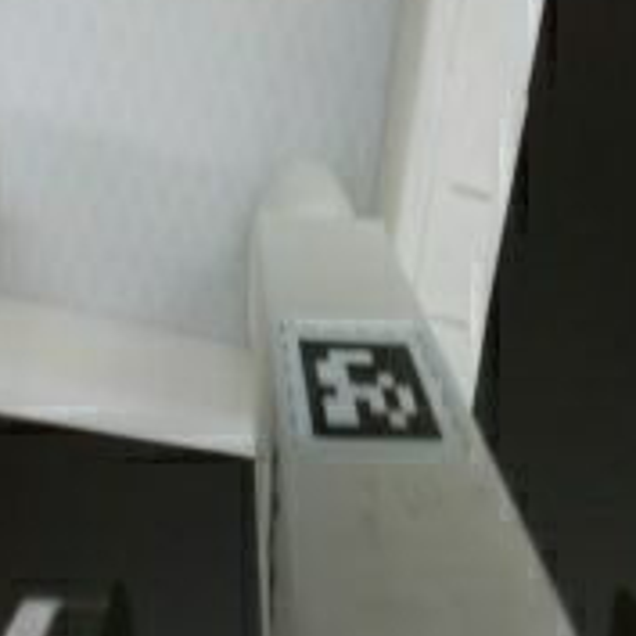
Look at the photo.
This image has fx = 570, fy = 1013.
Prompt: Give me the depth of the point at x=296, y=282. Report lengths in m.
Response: 0.114 metres.

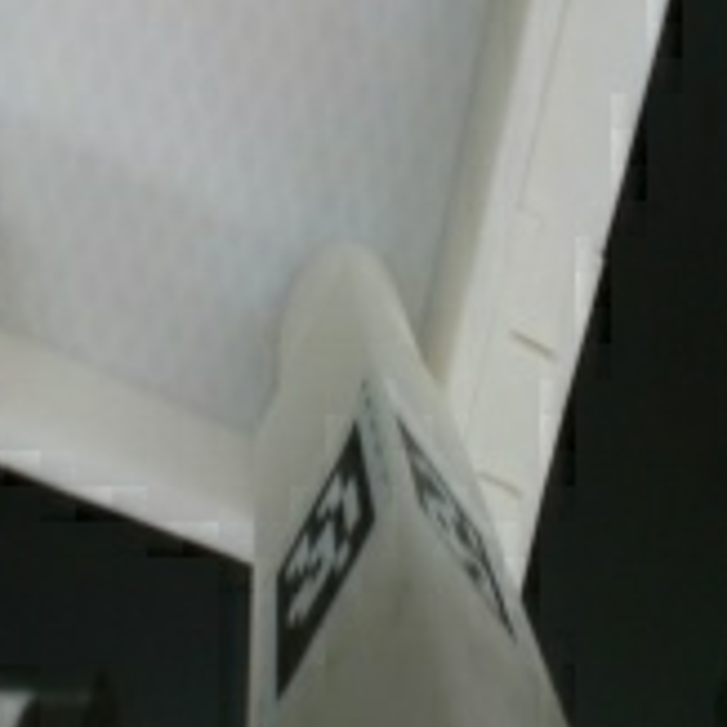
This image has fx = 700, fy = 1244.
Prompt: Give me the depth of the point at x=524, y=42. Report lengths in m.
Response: 0.145 metres.

